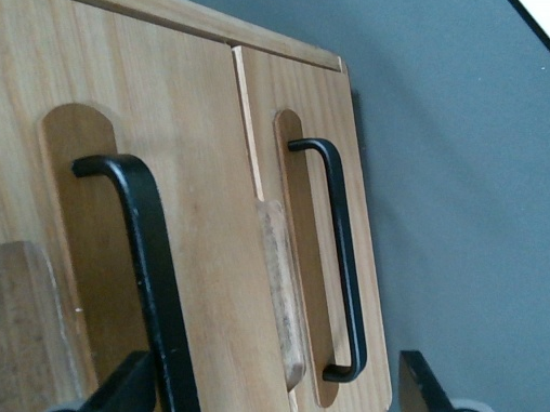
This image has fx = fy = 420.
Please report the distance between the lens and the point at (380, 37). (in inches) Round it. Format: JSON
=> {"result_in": 14}
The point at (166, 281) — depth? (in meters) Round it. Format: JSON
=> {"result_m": 0.16}
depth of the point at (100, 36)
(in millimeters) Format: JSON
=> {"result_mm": 181}
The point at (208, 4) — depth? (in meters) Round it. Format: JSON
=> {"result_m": 0.46}
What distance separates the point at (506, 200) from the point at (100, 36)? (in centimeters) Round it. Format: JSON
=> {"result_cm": 31}
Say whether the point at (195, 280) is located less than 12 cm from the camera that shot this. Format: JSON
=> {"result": false}
